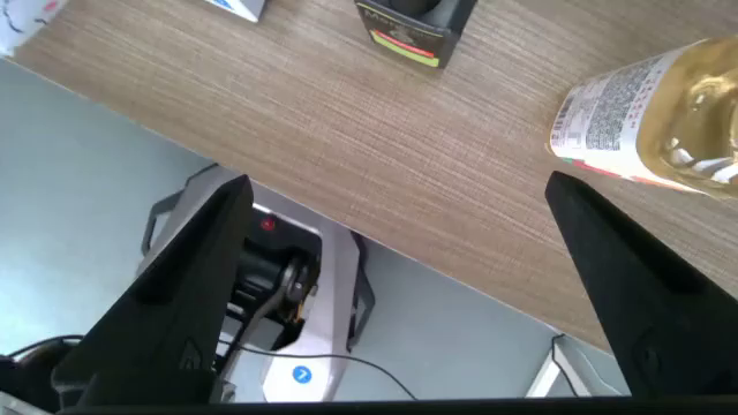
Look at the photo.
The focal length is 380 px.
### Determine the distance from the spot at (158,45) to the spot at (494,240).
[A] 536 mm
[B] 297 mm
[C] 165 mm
[B] 297 mm

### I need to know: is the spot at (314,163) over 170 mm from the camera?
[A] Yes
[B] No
[A] Yes

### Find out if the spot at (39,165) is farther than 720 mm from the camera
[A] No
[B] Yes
[B] Yes

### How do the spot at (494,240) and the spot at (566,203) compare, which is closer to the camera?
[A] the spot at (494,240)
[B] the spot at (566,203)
[B] the spot at (566,203)

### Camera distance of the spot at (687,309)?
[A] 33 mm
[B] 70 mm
[B] 70 mm

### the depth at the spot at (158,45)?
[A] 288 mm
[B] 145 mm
[A] 288 mm

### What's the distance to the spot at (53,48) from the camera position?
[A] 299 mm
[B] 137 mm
[A] 299 mm

